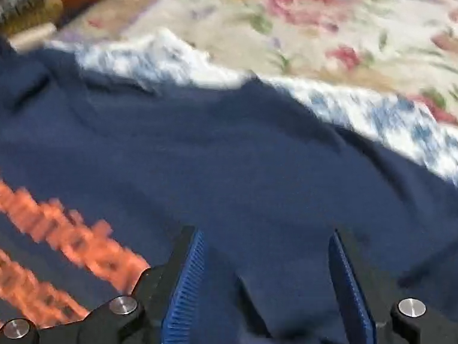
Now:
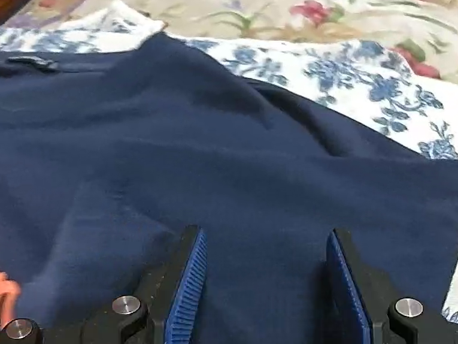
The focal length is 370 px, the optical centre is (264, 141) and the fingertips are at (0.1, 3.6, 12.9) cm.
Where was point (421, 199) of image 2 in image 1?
[450, 225]
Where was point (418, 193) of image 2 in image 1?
[448, 220]
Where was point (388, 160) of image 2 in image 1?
[430, 190]
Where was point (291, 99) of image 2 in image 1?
[360, 139]
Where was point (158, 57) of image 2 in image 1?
[257, 98]
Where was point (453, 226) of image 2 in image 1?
out of view
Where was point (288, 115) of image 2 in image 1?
[359, 152]
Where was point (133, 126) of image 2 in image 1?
[234, 149]
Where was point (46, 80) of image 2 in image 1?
[150, 103]
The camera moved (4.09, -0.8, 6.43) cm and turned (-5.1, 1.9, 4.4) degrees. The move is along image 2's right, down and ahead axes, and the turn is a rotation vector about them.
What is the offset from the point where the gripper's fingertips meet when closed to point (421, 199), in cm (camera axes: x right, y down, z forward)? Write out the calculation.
In image 1: (450, 225)
Lens distortion: too large to triangulate
Depth by eye ≈ 14.4 cm
Right of the camera ≈ 6.6 cm
Down from the camera ≈ 2.5 cm
Offset = (right, down, depth) - fingertips = (6.6, 2.5, 14.4) - (0.1, 3.6, 12.9) = (6.5, -1.1, 1.5) cm
Between the fingers? no
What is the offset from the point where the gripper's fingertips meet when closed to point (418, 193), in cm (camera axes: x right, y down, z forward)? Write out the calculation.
In image 1: (448, 220)
Lens distortion: too large to triangulate
Depth by eye ≈ 14.6 cm
Right of the camera ≈ 6.5 cm
Down from the camera ≈ 2.2 cm
Offset = (right, down, depth) - fingertips = (6.5, 2.2, 14.6) - (0.1, 3.6, 12.9) = (6.4, -1.4, 1.7) cm
Between the fingers? no
